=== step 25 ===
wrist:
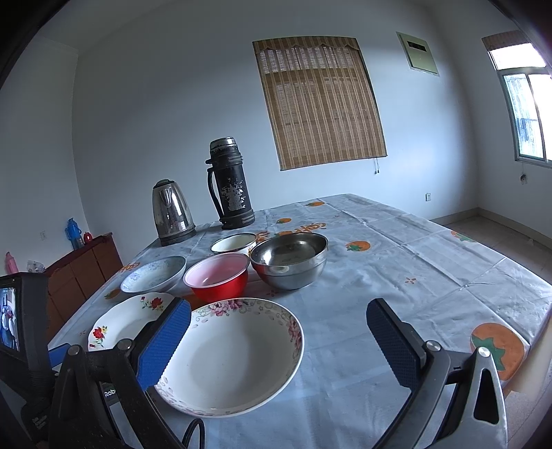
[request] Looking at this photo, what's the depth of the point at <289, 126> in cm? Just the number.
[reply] 188
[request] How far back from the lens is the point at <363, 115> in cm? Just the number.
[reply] 184
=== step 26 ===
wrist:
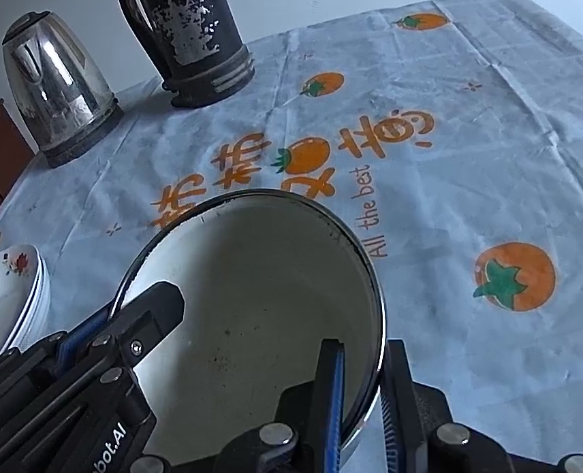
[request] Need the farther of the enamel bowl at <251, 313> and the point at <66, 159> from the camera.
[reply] point at <66, 159>
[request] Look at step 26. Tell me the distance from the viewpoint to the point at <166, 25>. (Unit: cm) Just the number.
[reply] 48
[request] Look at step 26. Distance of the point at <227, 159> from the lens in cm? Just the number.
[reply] 43
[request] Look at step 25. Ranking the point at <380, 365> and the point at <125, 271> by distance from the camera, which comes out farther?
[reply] point at <125, 271>
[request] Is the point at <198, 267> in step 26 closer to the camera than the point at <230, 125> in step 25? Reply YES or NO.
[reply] YES.
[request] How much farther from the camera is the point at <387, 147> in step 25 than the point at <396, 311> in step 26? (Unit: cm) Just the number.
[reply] 170
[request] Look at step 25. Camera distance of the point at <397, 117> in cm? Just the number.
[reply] 184
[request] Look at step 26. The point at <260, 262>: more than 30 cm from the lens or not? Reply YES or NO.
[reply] NO.
